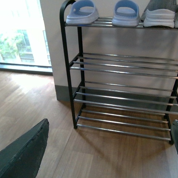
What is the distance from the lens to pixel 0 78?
4.402 ft

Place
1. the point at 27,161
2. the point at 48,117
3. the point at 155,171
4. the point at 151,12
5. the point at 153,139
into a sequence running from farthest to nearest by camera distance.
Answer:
the point at 48,117
the point at 153,139
the point at 155,171
the point at 151,12
the point at 27,161

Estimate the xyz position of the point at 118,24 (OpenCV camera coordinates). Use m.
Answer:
(0.094, -0.208, 0.472)

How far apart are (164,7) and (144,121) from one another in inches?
22.68

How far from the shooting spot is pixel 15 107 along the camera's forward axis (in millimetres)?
975

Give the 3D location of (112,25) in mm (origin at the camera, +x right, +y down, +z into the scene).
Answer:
(76, -207, 481)

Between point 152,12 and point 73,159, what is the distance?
631mm

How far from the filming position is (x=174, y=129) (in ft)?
0.306

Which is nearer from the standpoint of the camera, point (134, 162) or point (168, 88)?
point (134, 162)

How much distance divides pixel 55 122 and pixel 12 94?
489mm

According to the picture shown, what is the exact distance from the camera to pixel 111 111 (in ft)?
2.869

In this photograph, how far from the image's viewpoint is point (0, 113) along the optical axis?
93.1 cm

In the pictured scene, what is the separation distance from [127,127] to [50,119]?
42.7 centimetres

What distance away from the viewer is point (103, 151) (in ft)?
2.168

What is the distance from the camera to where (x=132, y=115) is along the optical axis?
84.0cm

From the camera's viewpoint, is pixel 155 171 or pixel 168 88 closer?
pixel 155 171

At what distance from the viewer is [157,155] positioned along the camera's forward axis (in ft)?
2.055
